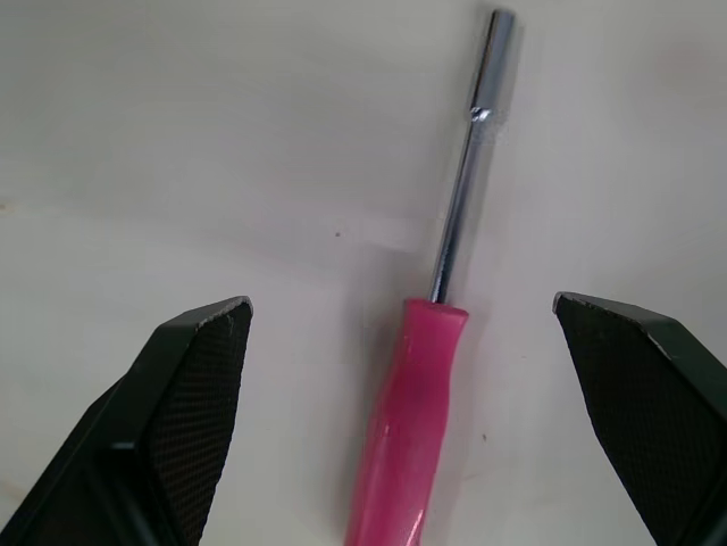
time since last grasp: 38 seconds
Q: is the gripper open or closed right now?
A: it's open
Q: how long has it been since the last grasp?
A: it's been 38 seconds since the last grasp.
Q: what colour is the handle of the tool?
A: the handle is bright pink.
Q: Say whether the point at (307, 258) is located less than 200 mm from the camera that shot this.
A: yes
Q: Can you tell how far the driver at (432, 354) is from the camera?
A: It's about 118 mm away.
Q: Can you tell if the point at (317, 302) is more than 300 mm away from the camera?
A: no
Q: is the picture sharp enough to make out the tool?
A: yes, it's a bit soft but the tool is easy to make out.
